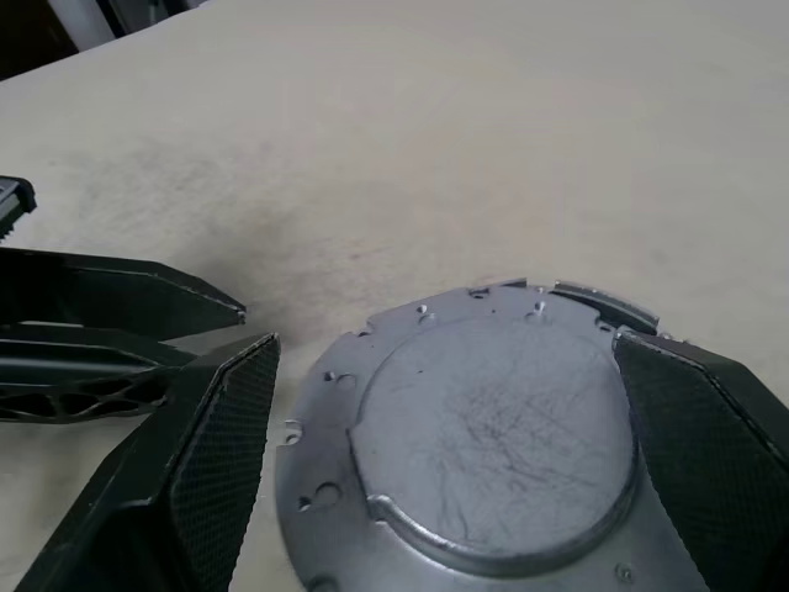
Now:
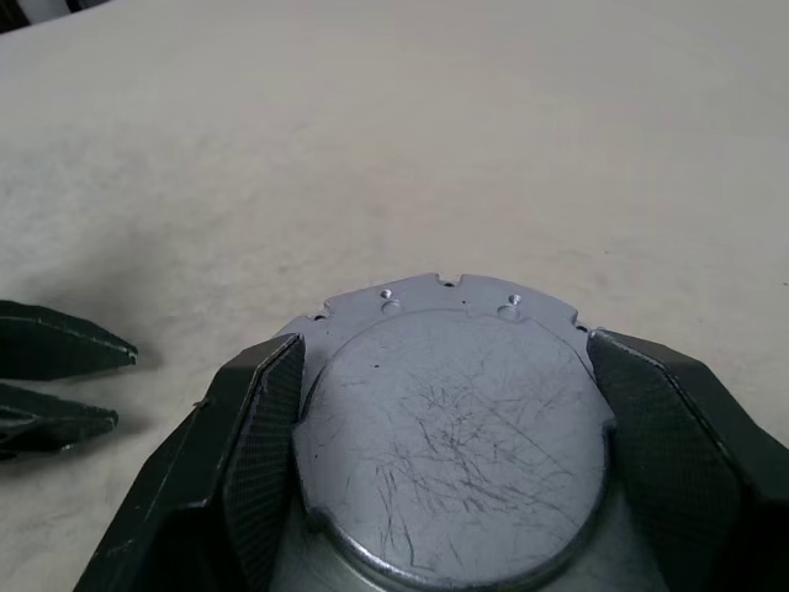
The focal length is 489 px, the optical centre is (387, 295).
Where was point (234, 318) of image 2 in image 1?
[320, 297]
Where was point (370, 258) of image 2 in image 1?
[442, 241]
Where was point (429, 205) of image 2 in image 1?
[495, 192]
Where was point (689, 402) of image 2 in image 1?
on the gripper
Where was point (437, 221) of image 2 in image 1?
[503, 207]
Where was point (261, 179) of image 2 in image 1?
[330, 172]
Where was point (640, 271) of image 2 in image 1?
[707, 250]
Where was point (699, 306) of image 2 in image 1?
[769, 281]
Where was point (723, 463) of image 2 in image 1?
on the gripper
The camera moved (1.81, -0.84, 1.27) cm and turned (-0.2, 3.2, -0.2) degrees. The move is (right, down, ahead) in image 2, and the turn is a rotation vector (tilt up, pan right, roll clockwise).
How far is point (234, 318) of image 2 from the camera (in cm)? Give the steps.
Match in image 1: (320, 297)
Lens distortion: small
Without the rotation = (320, 297) rotated by (0.2, -3.2, 0.2) degrees = (292, 295)
Shift in x = 292 - 234 = 58 px
Pixels from centre = 292 - 387 = -95 px
Depth = (focal length * move right - pixels from centre * move ahead) / shift = (489 * 1.81 - (-95) * 1.27) / 58 = (885.09 - (-120.65)) / 58 = 1005.74 / 58 = 17.3 cm
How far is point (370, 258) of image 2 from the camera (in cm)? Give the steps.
Match in image 1: (442, 241)
Lens distortion: small
Without the rotation = (442, 241) rotated by (0.2, -3.2, 0.2) degrees = (415, 240)
Shift in x = 415 - 370 = 45 px
Pixels from centre = 415 - 387 = 28 px
Depth = (focal length * move right - pixels from centre * move ahead) / shift = (489 * 1.81 - 28 * 1.27) / 45 = (885.09 - 35.56) / 45 = 849.53 / 45 = 18.9 cm
